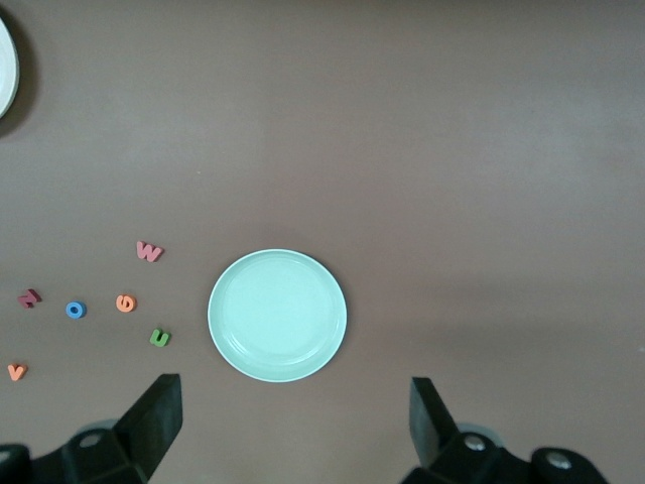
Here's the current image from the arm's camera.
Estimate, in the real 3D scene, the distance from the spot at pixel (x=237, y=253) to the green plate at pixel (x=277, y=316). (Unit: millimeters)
110mm
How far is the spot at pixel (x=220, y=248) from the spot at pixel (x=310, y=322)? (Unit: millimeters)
172mm
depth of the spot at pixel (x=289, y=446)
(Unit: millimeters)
610mm
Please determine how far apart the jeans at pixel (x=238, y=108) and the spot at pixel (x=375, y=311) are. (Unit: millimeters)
not visible
